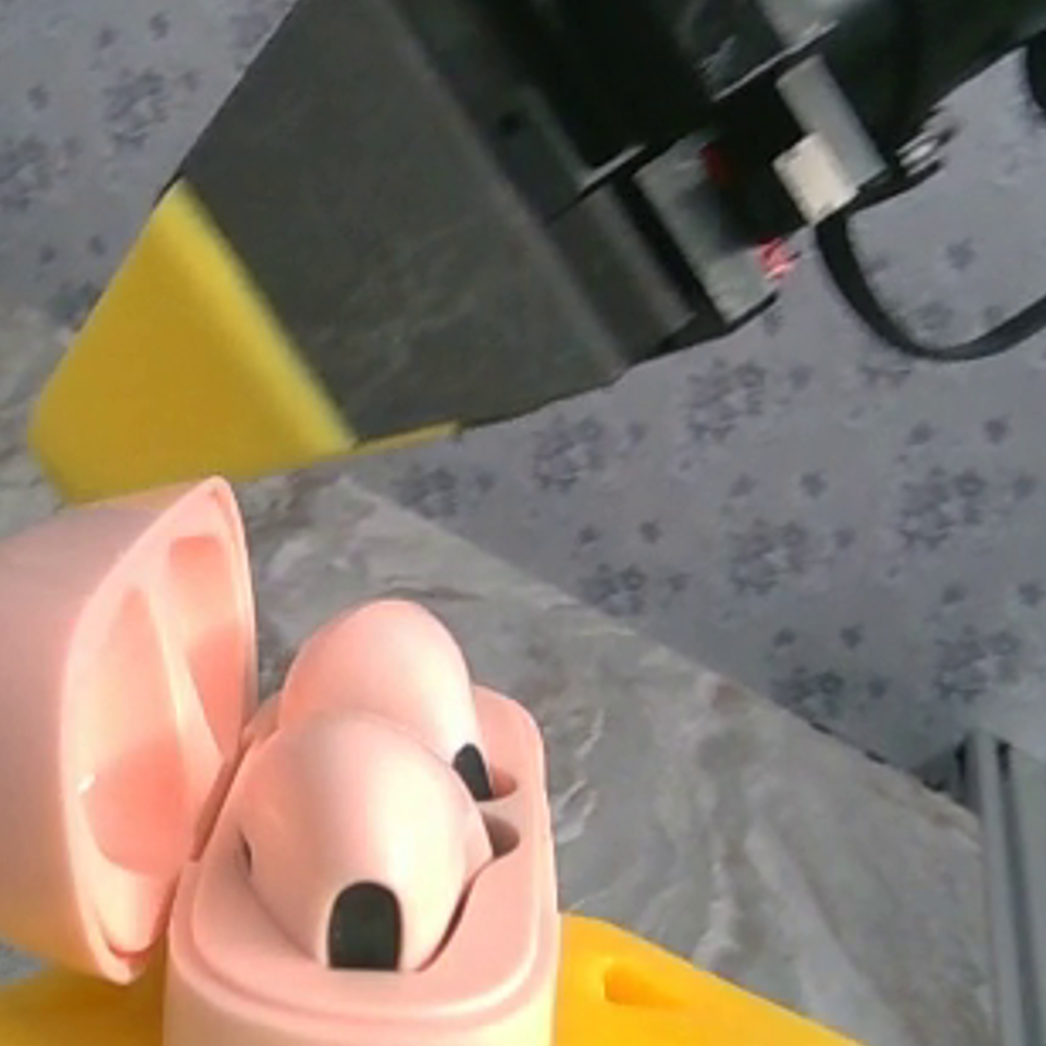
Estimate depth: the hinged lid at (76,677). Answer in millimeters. around 64 mm
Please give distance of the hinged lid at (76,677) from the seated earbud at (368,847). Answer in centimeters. around 1.6 cm
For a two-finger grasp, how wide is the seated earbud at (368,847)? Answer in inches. around 0.5 in
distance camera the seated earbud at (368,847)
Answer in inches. around 2.5 in
